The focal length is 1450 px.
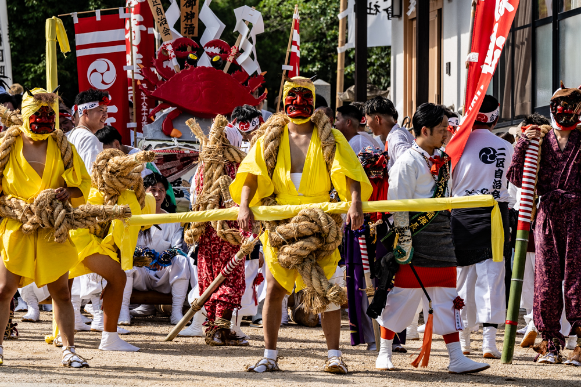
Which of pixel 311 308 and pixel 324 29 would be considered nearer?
pixel 311 308

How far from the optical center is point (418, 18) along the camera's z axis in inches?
859

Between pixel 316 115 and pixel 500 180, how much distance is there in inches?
86.7

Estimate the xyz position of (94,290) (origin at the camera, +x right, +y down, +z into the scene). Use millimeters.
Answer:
(-1932, 956, 14305)

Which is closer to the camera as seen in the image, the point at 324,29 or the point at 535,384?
the point at 535,384

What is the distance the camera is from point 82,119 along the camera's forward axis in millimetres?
13148

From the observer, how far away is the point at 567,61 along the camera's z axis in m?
19.2

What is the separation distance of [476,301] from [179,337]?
299 cm

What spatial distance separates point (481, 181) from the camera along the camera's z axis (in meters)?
11.8

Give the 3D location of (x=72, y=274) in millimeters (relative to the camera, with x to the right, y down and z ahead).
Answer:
(-1780, 659, 11844)

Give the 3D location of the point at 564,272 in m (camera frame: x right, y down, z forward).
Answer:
(2.07, 0.60, 10.98)

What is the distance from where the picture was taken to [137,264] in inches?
514

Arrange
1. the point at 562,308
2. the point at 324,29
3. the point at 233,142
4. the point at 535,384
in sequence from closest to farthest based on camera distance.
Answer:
the point at 535,384 → the point at 562,308 → the point at 233,142 → the point at 324,29

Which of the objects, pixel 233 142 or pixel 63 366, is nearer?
pixel 63 366

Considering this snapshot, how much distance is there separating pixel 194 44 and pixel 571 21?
5.05 metres

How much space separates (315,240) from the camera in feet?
31.6

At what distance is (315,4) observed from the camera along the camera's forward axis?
5037 centimetres

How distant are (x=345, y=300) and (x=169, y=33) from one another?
11.6m

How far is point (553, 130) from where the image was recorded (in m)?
11.2

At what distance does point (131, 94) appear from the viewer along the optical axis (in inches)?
814

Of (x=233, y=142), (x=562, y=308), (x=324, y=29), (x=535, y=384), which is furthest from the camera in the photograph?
(x=324, y=29)

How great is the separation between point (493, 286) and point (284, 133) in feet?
7.79

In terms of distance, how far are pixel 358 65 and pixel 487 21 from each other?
36.0 feet
